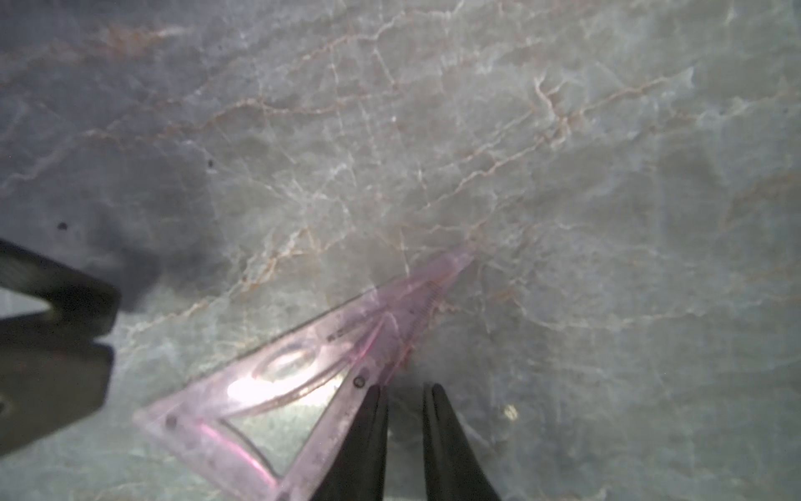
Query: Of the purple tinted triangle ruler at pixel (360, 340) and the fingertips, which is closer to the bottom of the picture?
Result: The fingertips are closer to the bottom edge than the purple tinted triangle ruler at pixel (360, 340).
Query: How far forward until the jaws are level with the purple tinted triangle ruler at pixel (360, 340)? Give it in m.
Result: 0.013 meters in the pointing direction.
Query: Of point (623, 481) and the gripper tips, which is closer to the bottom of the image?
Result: Point (623, 481) is closer to the bottom edge than the gripper tips.
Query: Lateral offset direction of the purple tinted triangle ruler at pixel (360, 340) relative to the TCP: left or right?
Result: The answer is left.
